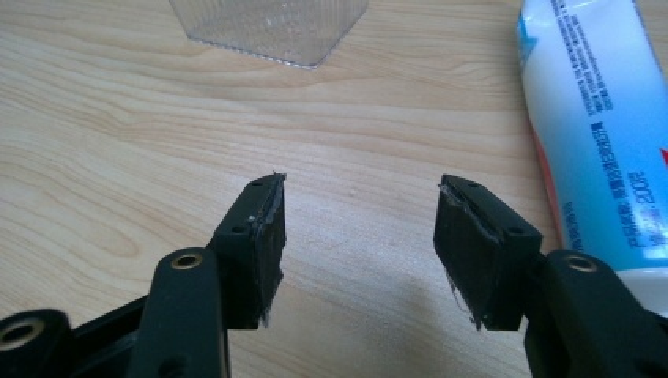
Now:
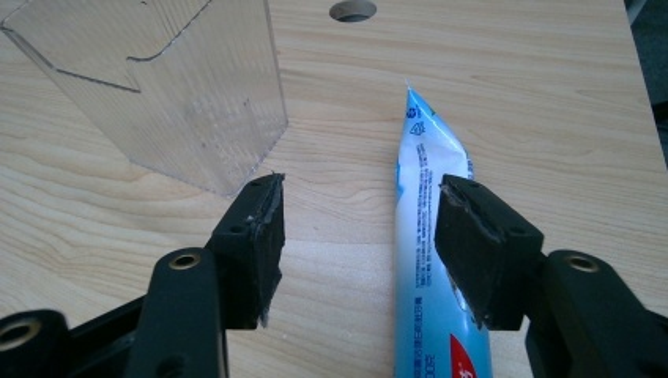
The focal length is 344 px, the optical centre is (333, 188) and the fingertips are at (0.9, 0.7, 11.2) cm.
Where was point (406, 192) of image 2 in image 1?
[543, 41]
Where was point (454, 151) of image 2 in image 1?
out of view
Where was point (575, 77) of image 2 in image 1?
out of view
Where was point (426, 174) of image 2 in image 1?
[566, 20]
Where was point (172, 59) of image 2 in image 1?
out of view
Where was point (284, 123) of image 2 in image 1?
[363, 5]
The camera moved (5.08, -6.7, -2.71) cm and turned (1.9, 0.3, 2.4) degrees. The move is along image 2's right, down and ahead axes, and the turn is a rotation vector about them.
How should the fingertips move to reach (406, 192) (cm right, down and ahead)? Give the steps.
In image 1: (543, 41)
Lens distortion: small
Corrected for the turn = (543, 41) rotated by (-1.9, -0.3, -2.4) degrees = (532, 46)
Parallax in y = 46 - 192 = -146 px
Pixels from centre = 46 - 188 = -142 px
Depth = (focal length * move down - pixels from centre * move ahead) / parallax = (344 * (-6.7) - (-142) * (-2.71)) / (-146) = (-2304.8 - 384.82) / (-146) = -2689.62 / (-146) = 18.4 cm
Right of the camera = (x - centre x) * depth / focal length = (406 - 333) * 18.4 / 344 = 3.9 cm
Down from the camera = (y - centre y) * depth / focal length = (192 - 188) * 18.4 / 344 = 0.2 cm
From the fingertips = (right, down, depth) - fingertips = (3.9, 0.2, 18.4) - (0.9, 0.7, 11.2) = (3.0, -0.5, 7.2) cm
Between the fingers? no
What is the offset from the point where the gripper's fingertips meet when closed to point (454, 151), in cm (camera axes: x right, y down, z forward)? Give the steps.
In image 1: out of view, so can't triangulate
Depth: about 17.6 cm
Right of the camera = (x - centre x) * depth / focal length = (454 - 333) * 17.6 / 344 = 6.2 cm
Down from the camera = (y - centre y) * depth / focal length = (151 - 188) * 17.6 / 344 = -1.9 cm
From the fingertips = (right, down, depth) - fingertips = (6.2, -1.9, 17.6) - (0.9, 0.7, 11.2) = (5.3, -2.6, 6.4) cm
Between the fingers? no
